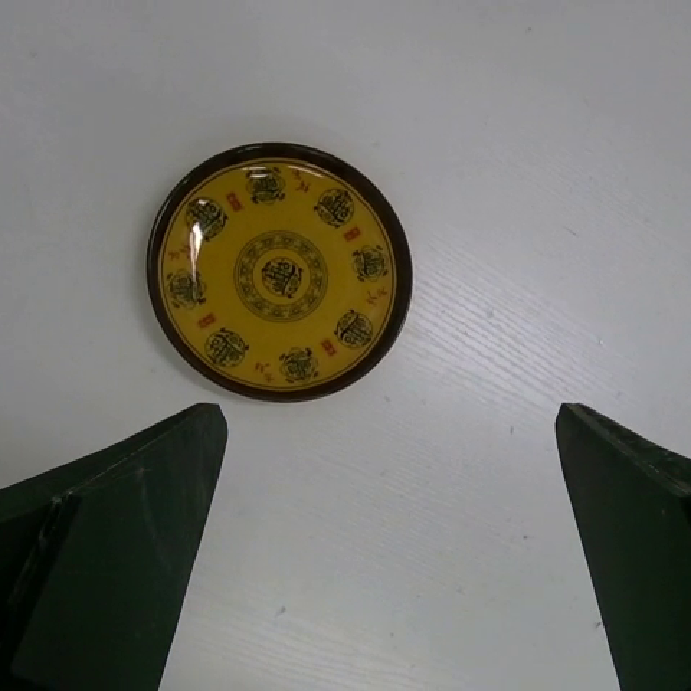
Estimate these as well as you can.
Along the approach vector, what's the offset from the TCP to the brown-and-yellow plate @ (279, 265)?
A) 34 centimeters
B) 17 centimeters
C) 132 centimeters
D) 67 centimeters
B) 17 centimeters

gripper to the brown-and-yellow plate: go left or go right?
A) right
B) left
B) left

